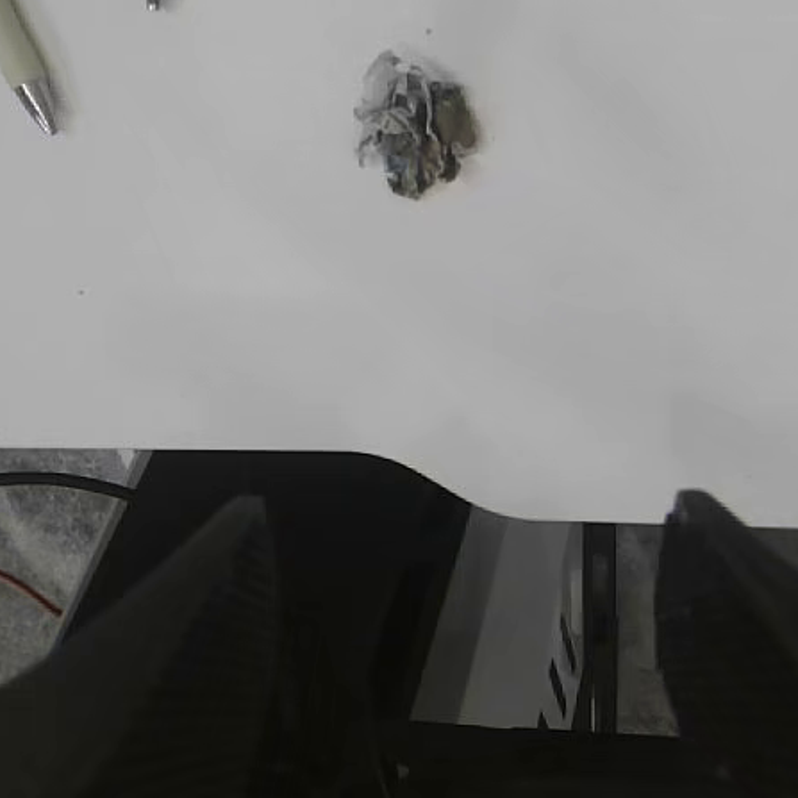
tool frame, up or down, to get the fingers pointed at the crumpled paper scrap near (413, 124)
It's up.

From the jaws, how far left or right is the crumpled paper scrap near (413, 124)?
Around 1 centimeter left.

